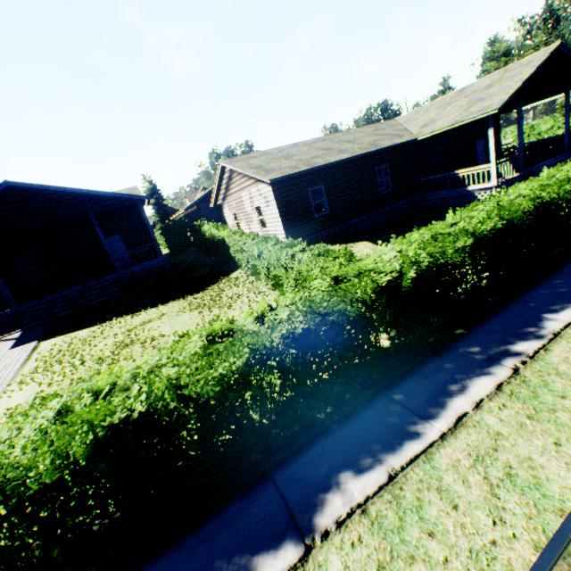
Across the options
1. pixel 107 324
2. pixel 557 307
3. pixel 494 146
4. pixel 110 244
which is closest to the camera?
pixel 557 307

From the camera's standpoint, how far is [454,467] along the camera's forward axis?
11.3ft

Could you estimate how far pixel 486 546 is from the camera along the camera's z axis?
8.86 feet

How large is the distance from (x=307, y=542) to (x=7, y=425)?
13.7ft

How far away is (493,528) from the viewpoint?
9.20ft

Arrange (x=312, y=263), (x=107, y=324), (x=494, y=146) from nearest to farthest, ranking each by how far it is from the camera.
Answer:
(x=312, y=263), (x=107, y=324), (x=494, y=146)

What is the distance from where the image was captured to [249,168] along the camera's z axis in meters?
15.6

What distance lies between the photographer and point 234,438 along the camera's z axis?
4117 millimetres

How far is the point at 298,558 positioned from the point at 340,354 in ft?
8.29

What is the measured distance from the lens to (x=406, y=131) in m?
18.8

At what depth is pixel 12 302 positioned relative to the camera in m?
14.4

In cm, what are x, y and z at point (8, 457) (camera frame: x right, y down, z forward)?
(-305, 189, 314)

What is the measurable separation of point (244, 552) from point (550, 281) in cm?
803

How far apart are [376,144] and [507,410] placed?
16130 mm

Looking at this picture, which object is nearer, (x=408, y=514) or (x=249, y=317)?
(x=408, y=514)

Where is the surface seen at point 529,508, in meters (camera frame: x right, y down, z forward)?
(2.46, 2.24, 2.87)

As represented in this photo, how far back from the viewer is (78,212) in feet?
49.5

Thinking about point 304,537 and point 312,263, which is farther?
point 312,263

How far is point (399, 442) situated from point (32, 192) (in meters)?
18.7

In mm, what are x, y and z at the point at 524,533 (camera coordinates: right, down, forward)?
(2266, 2351, 2711)

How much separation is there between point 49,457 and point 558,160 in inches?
962

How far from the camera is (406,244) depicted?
6.21 m
